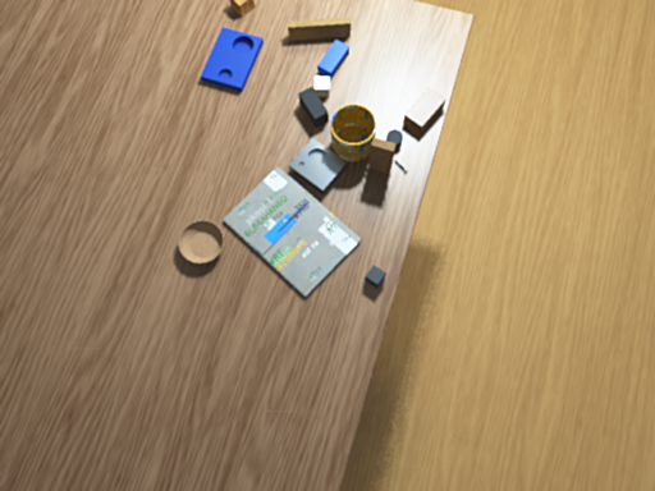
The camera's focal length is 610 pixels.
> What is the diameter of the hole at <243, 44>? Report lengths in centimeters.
About 4.5cm.
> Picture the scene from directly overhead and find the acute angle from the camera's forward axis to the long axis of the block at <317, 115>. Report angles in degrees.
About 27°.
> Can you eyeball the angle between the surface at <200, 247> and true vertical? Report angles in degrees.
About 90°.
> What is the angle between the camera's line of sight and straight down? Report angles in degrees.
About 18°.
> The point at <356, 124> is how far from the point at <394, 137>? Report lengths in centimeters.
About 8.3cm.
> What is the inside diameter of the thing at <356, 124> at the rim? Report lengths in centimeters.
About 8.1cm.
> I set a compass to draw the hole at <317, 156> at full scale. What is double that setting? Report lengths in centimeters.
About 3.7cm.
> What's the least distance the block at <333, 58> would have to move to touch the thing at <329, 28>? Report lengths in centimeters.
About 2.4cm.
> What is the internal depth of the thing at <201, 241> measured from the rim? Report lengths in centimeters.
About 1.9cm.
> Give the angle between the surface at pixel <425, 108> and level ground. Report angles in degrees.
About 1°.
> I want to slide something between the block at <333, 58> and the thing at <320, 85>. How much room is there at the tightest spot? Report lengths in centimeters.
About 1.1cm.
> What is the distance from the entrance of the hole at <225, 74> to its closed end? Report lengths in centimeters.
About 1.0cm.
